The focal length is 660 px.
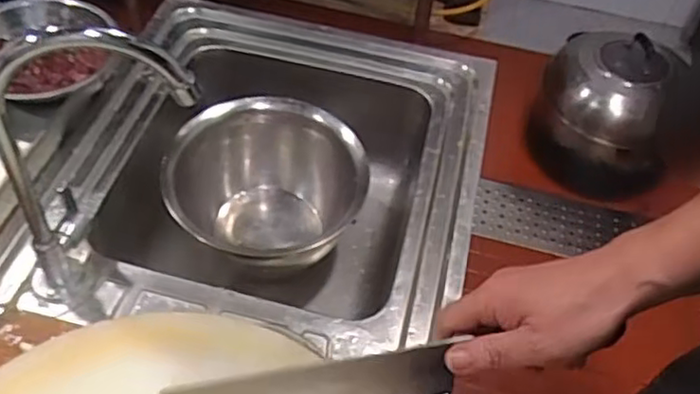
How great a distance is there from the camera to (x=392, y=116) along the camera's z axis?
0.999m

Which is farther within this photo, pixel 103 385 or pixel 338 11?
pixel 338 11

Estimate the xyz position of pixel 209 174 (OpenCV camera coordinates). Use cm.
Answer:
(-19.5, -3.1, 91.2)

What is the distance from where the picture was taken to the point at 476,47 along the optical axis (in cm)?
257.4

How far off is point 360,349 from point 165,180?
36.1 centimetres

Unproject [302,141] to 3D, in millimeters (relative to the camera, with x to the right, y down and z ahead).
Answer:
(-68, -80, 947)

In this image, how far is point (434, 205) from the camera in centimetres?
80.5

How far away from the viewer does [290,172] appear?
1.006 metres

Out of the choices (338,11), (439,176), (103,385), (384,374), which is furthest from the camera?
(338,11)

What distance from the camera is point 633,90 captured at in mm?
1802

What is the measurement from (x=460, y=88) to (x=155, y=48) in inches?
21.63

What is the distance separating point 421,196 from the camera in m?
0.811

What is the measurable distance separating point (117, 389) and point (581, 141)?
1.611 meters

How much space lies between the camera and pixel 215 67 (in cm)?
97.3

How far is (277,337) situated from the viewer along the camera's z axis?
0.592 metres

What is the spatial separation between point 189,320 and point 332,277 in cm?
38.5

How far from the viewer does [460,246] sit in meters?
0.748

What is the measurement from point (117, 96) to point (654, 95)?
1.456m

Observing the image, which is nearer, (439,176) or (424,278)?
(424,278)

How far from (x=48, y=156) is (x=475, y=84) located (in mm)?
576

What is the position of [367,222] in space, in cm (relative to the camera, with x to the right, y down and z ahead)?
(2.7, 3.8, 100.4)

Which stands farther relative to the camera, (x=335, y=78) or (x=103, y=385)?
(x=335, y=78)

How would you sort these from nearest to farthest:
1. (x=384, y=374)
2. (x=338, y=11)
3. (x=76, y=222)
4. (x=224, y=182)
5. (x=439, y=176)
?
(x=384, y=374) → (x=76, y=222) → (x=439, y=176) → (x=224, y=182) → (x=338, y=11)
